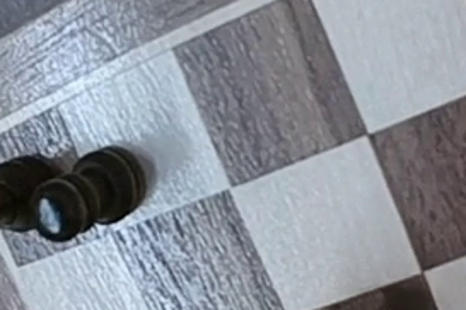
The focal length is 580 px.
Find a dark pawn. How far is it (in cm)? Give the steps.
Position in the image: (103, 188)
Edge pixels: (73, 167), (102, 224)
Span in the image = √((102 − 73)² + (224 − 167)²) = 64 px
Real span ≈ 1.2 cm
Depth = focal length × real span ÷ span in the image = 580 × 1.2 ÷ 64 = 10.9 cm
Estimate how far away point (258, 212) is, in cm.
11.6
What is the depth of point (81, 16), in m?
0.116
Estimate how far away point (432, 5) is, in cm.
10.7
